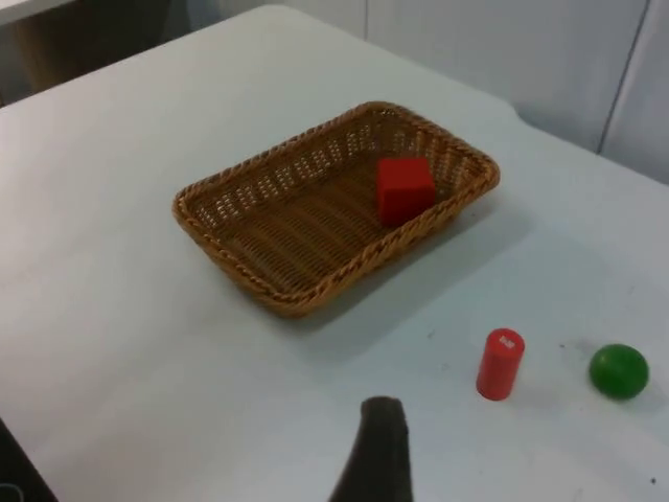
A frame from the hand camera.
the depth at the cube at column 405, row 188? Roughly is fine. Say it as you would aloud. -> Twenty-four inches
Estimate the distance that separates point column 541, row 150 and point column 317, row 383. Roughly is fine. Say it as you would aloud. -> Seventeen inches
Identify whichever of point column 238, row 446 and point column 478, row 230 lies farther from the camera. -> Point column 478, row 230
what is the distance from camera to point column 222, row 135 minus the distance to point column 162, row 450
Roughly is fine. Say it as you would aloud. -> Twelve inches
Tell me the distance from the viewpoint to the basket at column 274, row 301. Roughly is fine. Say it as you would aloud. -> Twenty-one inches
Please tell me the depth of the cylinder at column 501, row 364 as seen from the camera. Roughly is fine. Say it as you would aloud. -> Nineteen inches
